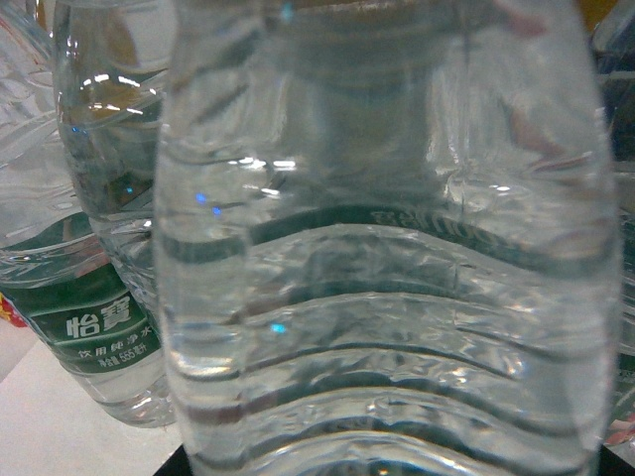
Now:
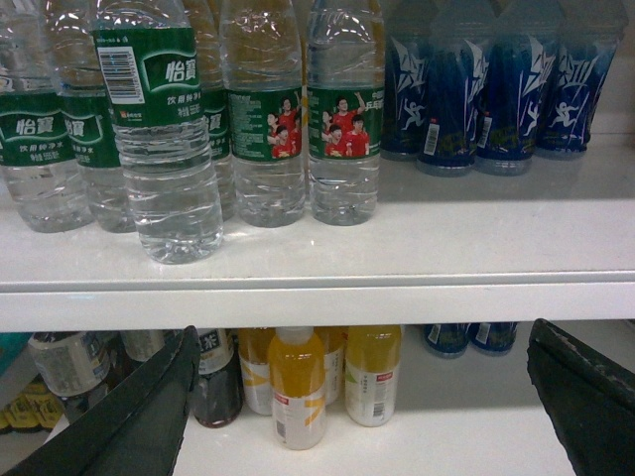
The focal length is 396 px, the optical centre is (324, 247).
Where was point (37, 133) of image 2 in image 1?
[107, 330]
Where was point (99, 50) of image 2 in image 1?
out of view
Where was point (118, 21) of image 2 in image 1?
out of view
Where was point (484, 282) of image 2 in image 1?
out of view
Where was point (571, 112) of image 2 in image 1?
out of view
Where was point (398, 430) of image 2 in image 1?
out of view
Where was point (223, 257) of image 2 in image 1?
out of view
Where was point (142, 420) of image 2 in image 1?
on the gripper
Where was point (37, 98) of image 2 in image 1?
[99, 278]
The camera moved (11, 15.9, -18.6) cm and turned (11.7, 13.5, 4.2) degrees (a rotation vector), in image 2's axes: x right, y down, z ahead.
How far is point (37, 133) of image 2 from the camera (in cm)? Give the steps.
Same point in image 1: (107, 330)
Lens distortion: small
With the camera's turn undone = (107, 330) rotated by (-11.7, -13.5, -4.2) degrees = (-49, 470)
Disparity in y = 470 - 133 = 337 px
Pixels from centre = 470 - 247 = 223 px
Depth = (focal length * move down - pixels from centre * move ahead) / disparity = (396 * 15.9 - 223 * (-18.6)) / 337 = (6296.4 - (-4147.8)) / 337 = 10444.2 / 337 = 31.0 cm
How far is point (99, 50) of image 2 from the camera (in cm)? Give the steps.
Same point in image 1: out of view, so can't triangulate
Depth: about 22.3 cm
